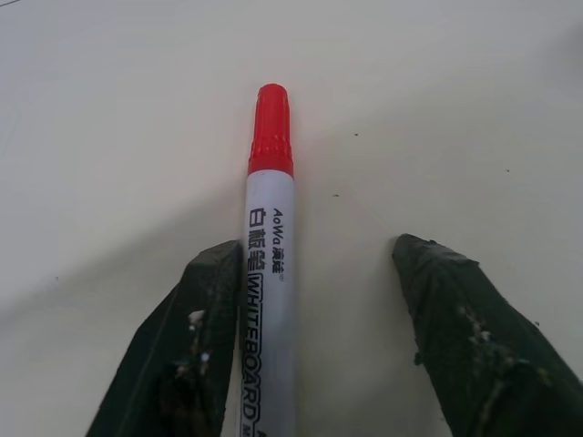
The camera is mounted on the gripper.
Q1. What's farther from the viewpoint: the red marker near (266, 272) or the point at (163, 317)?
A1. It would be the red marker near (266, 272).

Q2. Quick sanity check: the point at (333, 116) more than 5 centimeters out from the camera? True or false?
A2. True

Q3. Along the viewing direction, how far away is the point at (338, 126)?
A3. Looks like 12.4 centimeters.

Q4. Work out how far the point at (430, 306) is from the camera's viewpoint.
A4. I'd say 8.0 centimeters.

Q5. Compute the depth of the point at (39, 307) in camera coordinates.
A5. The point at (39, 307) sits about 10.7 centimeters away.

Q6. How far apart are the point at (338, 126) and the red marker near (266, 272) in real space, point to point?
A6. Straight line: 5.9 centimeters.

